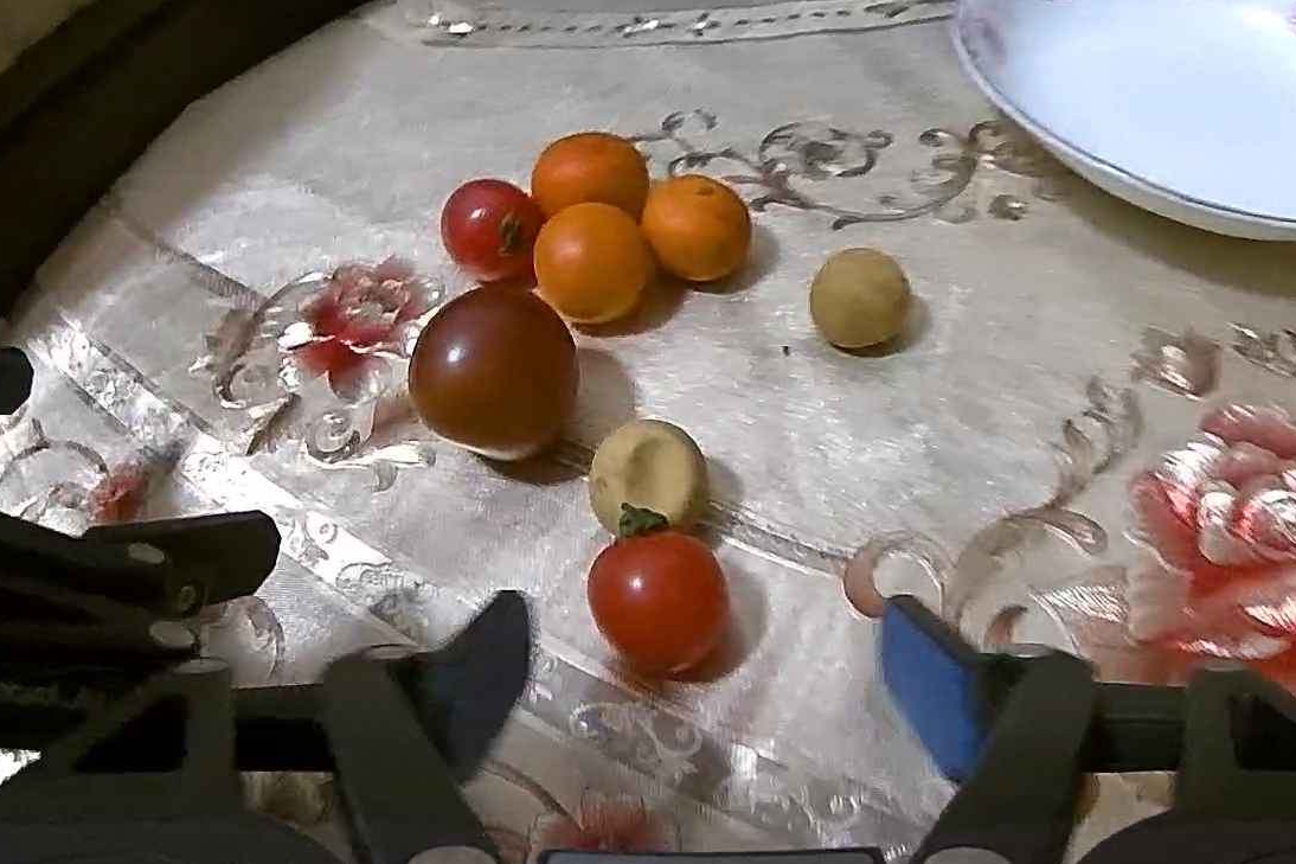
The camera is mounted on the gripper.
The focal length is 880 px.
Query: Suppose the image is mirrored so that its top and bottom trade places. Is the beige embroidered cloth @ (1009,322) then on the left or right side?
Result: Right.
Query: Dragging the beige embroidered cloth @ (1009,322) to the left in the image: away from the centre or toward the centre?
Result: Toward the centre.
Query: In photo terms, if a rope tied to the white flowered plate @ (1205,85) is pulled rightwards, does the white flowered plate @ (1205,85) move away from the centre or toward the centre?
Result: Away from the centre.
